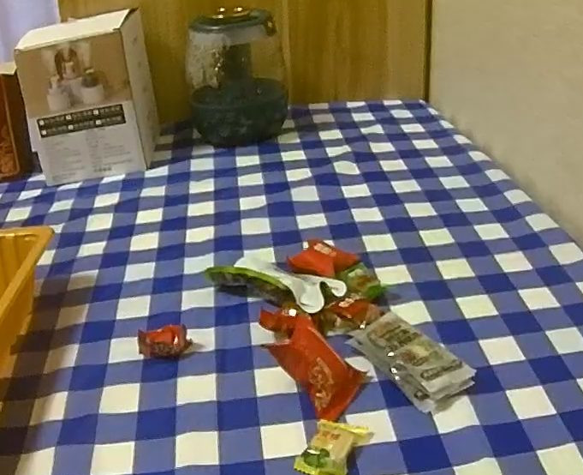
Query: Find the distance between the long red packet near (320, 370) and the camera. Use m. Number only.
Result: 0.400
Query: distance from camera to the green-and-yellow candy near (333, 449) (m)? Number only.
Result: 0.361
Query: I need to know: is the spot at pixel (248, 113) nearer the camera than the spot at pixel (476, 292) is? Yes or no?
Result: no
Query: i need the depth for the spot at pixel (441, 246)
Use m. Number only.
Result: 0.575
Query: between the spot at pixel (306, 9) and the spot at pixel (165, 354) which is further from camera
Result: spot at pixel (306, 9)
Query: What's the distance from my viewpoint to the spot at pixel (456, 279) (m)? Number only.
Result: 0.528
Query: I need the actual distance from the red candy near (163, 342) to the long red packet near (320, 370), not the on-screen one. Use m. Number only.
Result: 0.124
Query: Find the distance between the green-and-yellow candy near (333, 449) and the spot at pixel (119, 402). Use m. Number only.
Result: 0.158
